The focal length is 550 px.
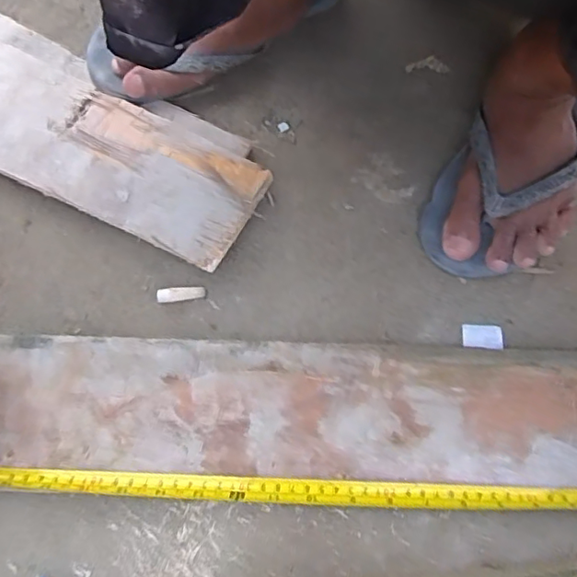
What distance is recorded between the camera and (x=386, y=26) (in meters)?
0.51

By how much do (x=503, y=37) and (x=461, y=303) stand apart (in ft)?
0.85

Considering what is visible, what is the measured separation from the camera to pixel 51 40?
1.655ft

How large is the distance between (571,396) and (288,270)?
0.23 metres

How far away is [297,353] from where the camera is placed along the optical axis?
0.43 meters

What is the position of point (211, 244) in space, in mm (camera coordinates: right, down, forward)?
(-60, -37, 442)

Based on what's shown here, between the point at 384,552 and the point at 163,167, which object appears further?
the point at 163,167

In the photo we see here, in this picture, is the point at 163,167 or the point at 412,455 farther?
the point at 163,167

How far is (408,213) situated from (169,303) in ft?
0.69

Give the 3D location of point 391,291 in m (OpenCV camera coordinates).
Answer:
(0.085, 0.000, 0.452)

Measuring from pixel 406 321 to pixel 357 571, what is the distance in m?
0.17

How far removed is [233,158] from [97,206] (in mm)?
115

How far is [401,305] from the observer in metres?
0.45

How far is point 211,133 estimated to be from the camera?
0.47 meters

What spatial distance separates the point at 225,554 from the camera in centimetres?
41.5

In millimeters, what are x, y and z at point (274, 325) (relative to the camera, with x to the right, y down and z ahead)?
(-9, 26, 446)

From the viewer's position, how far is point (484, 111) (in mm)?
439

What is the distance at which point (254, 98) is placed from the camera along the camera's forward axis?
19.56 inches

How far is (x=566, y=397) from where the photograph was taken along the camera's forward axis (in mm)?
414

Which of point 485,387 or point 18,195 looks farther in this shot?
point 18,195

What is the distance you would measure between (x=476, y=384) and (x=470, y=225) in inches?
4.74
